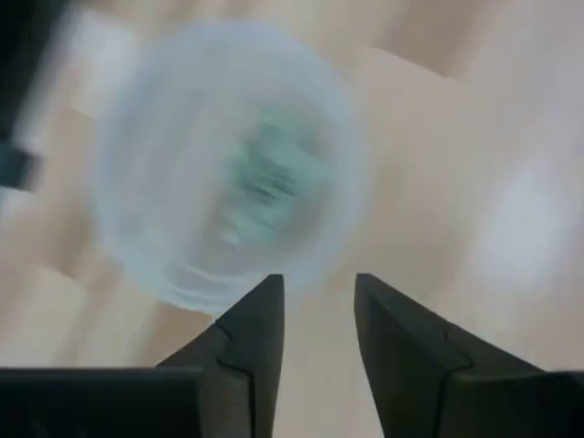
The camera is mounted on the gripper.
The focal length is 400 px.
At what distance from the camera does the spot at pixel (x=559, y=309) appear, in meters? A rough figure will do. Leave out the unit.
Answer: 0.20
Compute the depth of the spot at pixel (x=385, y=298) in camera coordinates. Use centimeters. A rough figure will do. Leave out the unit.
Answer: 9
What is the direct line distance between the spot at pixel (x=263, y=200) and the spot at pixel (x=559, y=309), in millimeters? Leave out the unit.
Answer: 163
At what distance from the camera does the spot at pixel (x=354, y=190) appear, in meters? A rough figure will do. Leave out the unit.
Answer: 0.22
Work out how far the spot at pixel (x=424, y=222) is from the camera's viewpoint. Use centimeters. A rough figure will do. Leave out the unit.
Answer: 21
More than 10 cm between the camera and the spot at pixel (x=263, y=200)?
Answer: Yes
